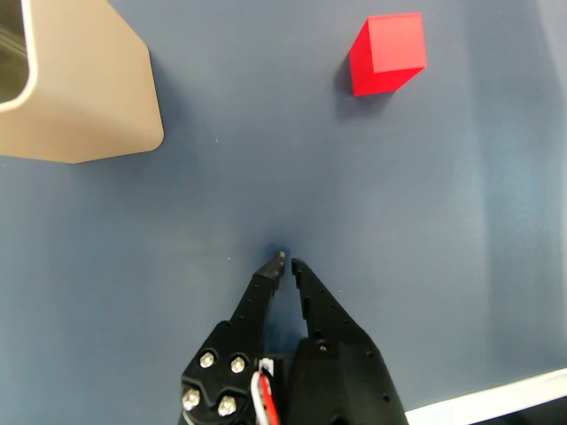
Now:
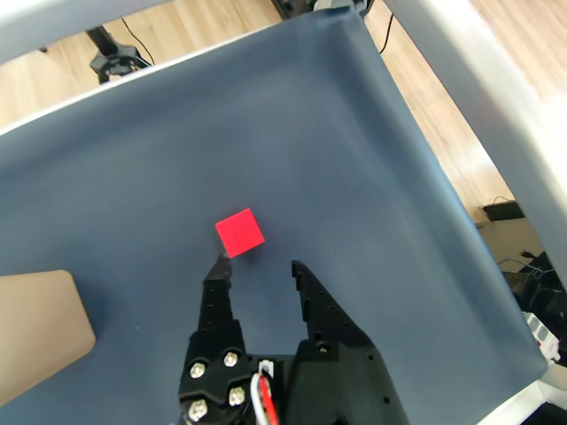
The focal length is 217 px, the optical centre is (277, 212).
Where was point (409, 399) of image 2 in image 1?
[518, 322]
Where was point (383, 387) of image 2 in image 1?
on the gripper
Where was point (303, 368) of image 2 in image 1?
on the gripper
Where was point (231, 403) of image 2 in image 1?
on the gripper
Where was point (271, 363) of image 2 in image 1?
on the gripper
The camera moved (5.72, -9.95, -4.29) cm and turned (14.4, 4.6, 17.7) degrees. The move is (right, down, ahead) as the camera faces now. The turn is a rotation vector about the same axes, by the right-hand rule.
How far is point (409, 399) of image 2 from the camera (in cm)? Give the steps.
Same point in image 1: (518, 322)
Lens distortion: too large to triangulate
Estimated depth ≈ 17.9 cm
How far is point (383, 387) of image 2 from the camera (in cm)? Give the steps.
Same point in image 1: it moves with the camera, so can't triangulate
Estimated depth ≈ 6.8 cm
